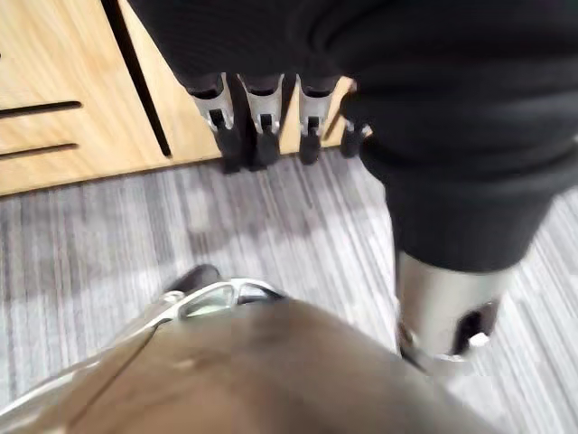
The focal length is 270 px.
Could you figure out which of the spot at [116, 259] and the spot at [442, 285] is farther away?
=> the spot at [116, 259]
Could you figure out which of the spot at [444, 265] and the spot at [154, 206] is farther away?
=> the spot at [154, 206]
Could you figure out which of the spot at [228, 61] and the spot at [163, 219] is farther away?
=> the spot at [163, 219]
The spot at [444, 265] to the spot at [166, 194], how far? [centimeters]
=> 63.3 centimeters
How far into the scene is the spot at [166, 194], counting from the camera? [centimeters]
=> 61.0 centimeters
dist the spot at [116, 259] to the spot at [163, 219]? [centimeters]
=> 12.0 centimeters
What's the length of the vector from the spot at [154, 206] to the spot at [228, 61]? [centimeters]
=> 58.9 centimeters
